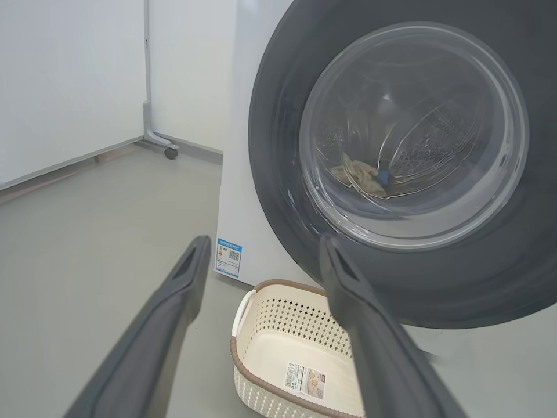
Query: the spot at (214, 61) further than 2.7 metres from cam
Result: No.
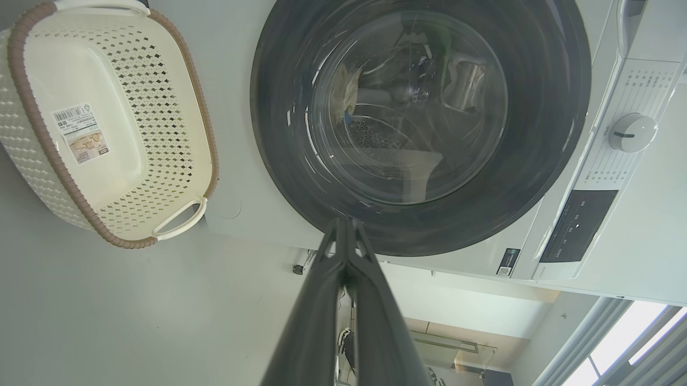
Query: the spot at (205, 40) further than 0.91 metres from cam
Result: No.
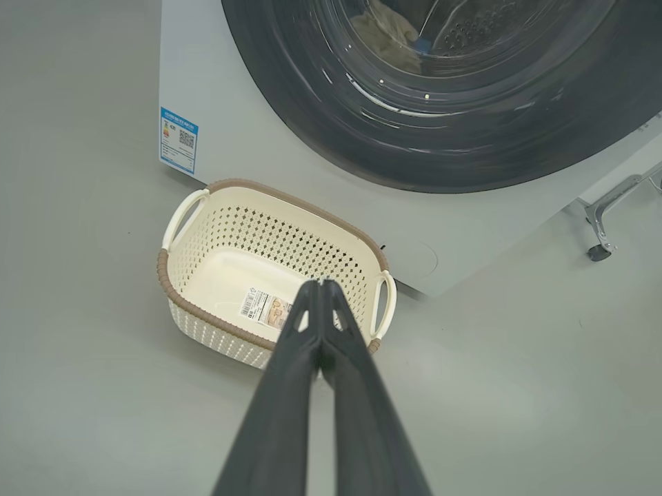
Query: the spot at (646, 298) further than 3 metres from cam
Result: No.
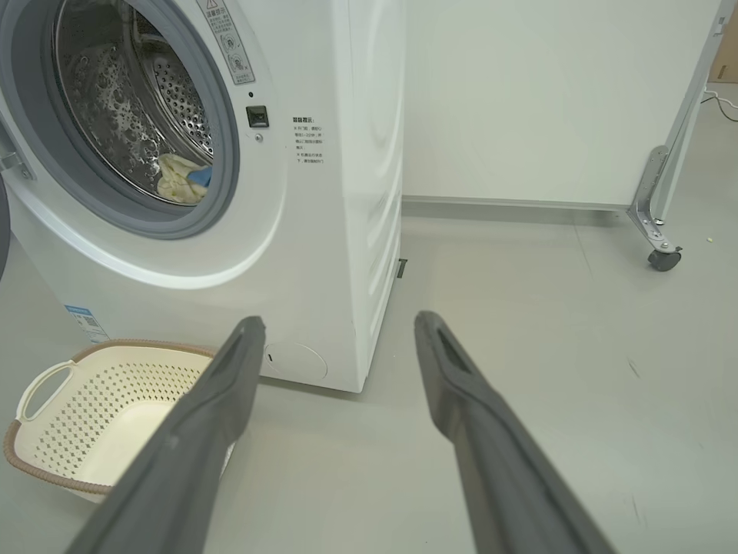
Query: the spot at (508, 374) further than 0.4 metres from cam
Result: Yes.
